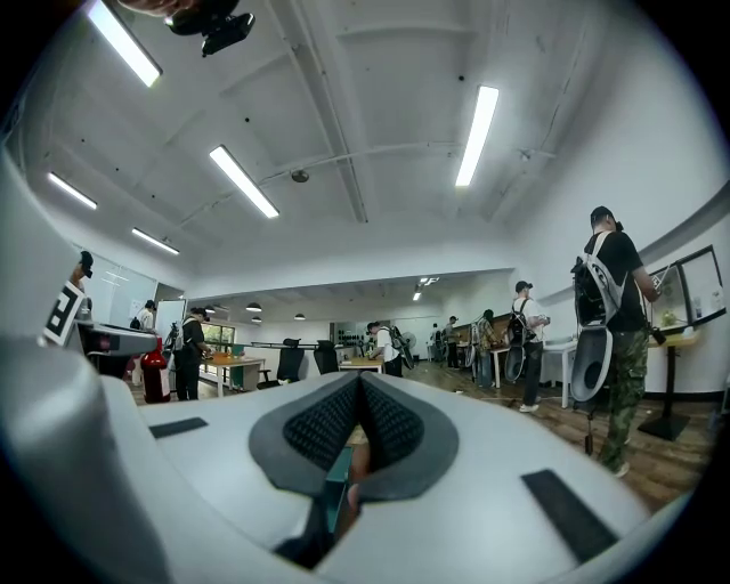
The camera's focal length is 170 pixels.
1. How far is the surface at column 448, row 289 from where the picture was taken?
5.22 meters.
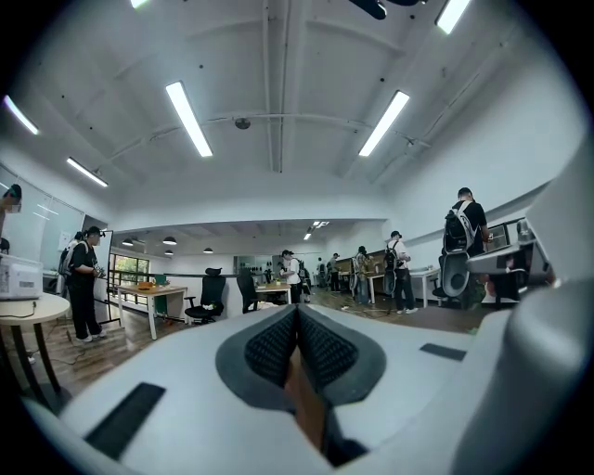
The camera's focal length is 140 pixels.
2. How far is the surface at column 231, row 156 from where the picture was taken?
2.75 meters.
